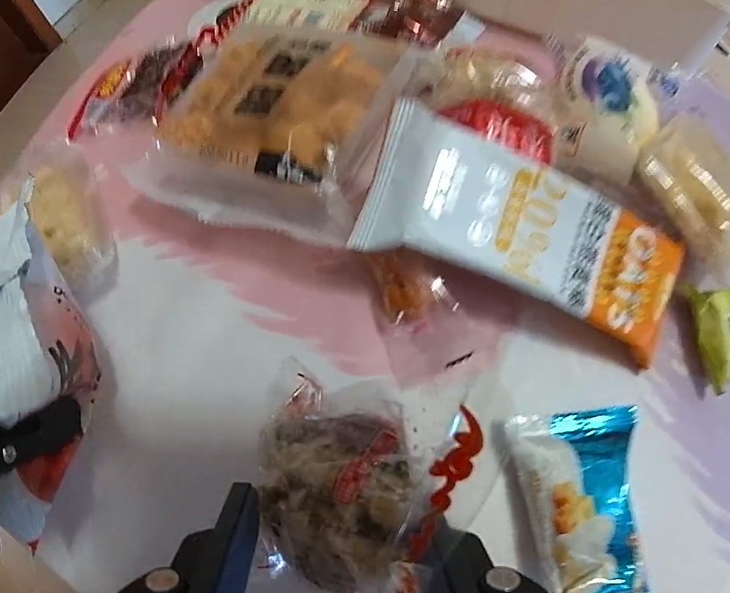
camera-to-pixel column 137, row 560 distance: 137 mm.
pixel column 363, row 278 to pixel column 624, row 518 straight line: 134 mm.
farther of pixel column 363, row 278 and pixel column 47, row 119: Pixel column 47, row 119.
d(pixel column 137, row 560, pixel column 310, row 495): 102 mm.
pixel column 310, row 495 camera depth: 97 mm.
